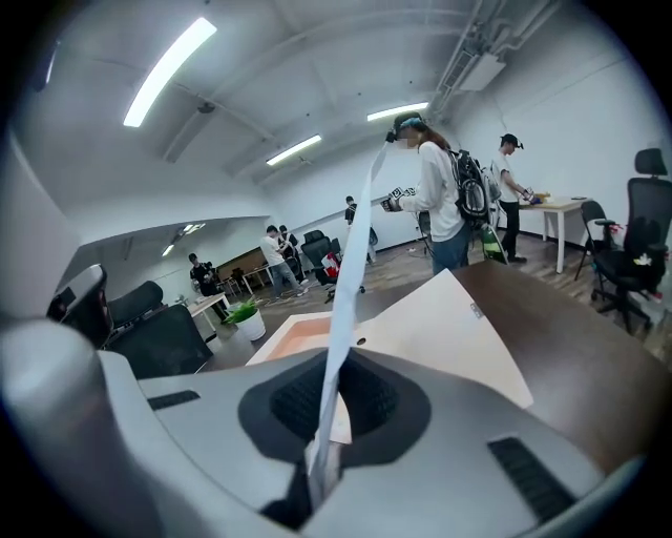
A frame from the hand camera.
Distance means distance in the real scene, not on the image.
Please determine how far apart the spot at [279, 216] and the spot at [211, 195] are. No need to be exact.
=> roughly 215cm
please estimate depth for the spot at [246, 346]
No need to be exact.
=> roughly 54cm
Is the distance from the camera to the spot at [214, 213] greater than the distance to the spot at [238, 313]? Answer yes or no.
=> yes
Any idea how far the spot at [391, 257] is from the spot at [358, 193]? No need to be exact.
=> roughly 192cm
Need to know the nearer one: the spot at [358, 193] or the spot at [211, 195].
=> the spot at [211, 195]
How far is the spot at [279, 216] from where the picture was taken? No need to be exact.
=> roughly 460cm
